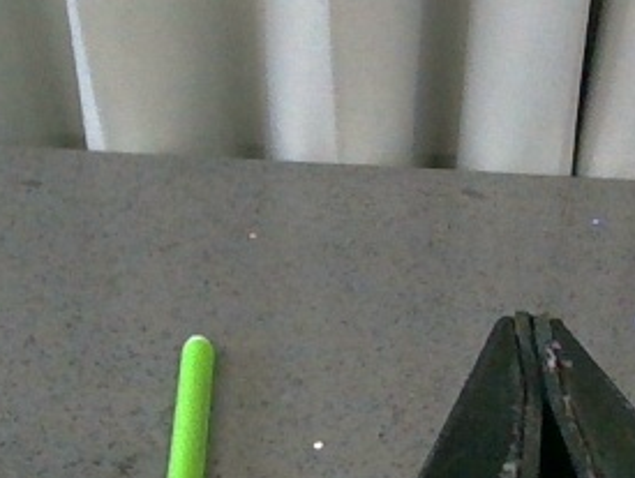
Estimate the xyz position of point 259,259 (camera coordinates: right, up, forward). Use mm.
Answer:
(-32, -11, 547)

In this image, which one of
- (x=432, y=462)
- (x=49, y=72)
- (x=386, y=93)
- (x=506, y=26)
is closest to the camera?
(x=432, y=462)

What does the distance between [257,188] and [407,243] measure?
0.361 feet

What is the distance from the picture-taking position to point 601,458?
0.244 feet

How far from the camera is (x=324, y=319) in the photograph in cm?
50.3

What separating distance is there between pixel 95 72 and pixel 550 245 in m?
0.305

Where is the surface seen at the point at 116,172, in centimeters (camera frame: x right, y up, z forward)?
(-12.9, 4.5, 62.0)

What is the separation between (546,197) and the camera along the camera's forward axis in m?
0.592

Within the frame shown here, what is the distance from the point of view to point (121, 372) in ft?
1.559

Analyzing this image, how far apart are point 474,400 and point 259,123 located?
22.71 inches

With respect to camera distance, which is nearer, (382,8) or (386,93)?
(382,8)

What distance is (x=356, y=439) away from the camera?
0.437 m

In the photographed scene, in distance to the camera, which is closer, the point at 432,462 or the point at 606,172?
the point at 432,462

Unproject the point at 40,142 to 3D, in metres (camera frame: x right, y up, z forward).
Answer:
(-0.199, 0.072, 0.692)

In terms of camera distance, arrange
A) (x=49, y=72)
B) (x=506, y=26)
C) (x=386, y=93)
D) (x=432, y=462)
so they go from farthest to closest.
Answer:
(x=49, y=72), (x=386, y=93), (x=506, y=26), (x=432, y=462)

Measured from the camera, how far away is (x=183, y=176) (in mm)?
618

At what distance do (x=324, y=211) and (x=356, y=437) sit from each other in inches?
7.22

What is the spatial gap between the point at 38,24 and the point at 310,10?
0.198 meters

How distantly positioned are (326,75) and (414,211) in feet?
0.335

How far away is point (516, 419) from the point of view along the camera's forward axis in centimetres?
8.0

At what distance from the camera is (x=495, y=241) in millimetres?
557

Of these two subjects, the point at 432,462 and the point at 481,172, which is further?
the point at 481,172

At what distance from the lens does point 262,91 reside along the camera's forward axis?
0.629m
